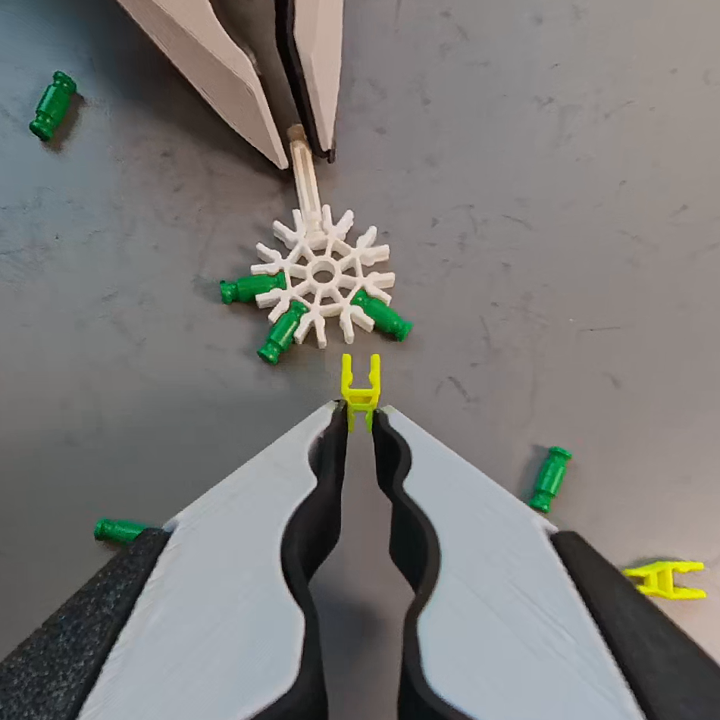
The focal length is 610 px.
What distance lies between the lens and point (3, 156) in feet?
0.600

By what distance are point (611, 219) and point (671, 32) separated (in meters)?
0.063

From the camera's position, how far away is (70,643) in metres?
0.071

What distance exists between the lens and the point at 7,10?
0.643ft

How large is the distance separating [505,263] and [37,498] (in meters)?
0.141

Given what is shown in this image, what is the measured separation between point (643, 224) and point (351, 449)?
4.18 inches

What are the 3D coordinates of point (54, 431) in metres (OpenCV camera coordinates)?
(-0.080, 0.021, 0.160)

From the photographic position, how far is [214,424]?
0.534 feet

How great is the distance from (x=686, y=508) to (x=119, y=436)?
0.505 ft

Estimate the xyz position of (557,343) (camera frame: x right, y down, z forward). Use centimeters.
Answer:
(5.5, -0.2, 17.3)

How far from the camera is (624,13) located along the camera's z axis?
20.5cm

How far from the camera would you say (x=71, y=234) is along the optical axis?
0.581 feet

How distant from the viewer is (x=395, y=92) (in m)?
0.194

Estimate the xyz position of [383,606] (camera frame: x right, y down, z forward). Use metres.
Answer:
(0.006, 0.066, 0.150)

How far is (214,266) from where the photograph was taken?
176mm

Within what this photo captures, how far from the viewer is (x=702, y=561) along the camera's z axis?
0.156 metres
